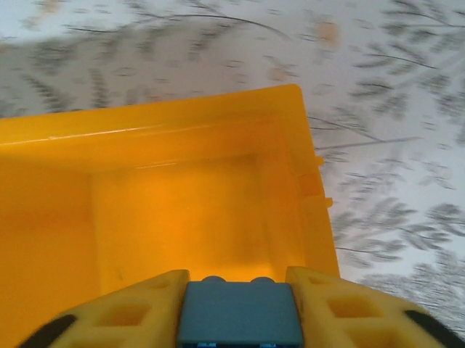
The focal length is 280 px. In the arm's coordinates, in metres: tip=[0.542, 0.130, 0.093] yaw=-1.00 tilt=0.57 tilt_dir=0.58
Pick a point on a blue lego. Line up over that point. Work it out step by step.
Blue lego: pixel (240, 314)
Spot straight below the gripper: (238, 281)
Offset right in the image ~ 0.001 m
Offset up in the image ~ -0.003 m
Image right, in the arm's axes = (cos(yaw), sin(yaw)) = (cos(-1.00), sin(-1.00)) = (0.540, -0.841)
Image up, in the arm's axes = (-sin(yaw), cos(yaw)) = (0.841, 0.540)
Move = offset right * image right + offset up * image up = 0.001 * (0.540, -0.841) + (-0.003) * (0.841, 0.540) = (-0.002, -0.002) m
Goal = tip + move = (0.542, 0.130) + (-0.002, -0.002) = (0.540, 0.128) m
Length of the move = sqrt((-0.002)**2 + (-0.002)**2) = 0.003 m
Already lined up (within 0.02 m)? 0.003 < 0.02, so yes
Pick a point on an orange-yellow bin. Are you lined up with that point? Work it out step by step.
Orange-yellow bin: pixel (182, 204)
Spot straight below the gripper: (238, 281)
Offset right in the image ~ -0.032 m
Offset up in the image ~ 0.028 m
Image right, in the arm's axes = (cos(yaw), sin(yaw)) = (cos(-1.00), sin(-1.00)) = (0.540, -0.841)
Image up, in the arm's axes = (-sin(yaw), cos(yaw)) = (0.841, 0.540)
Move = offset right * image right + offset up * image up = -0.032 * (0.540, -0.841) + 0.028 * (0.841, 0.540) = (0.006, 0.042) m
Goal = tip + move = (0.542, 0.130) + (0.006, 0.042) = (0.548, 0.172) m
Length of the move = sqrt(0.006**2 + 0.042**2) = 0.042 m
Lined up (within 0.02 m)? 0.042 >= 0.02, so no
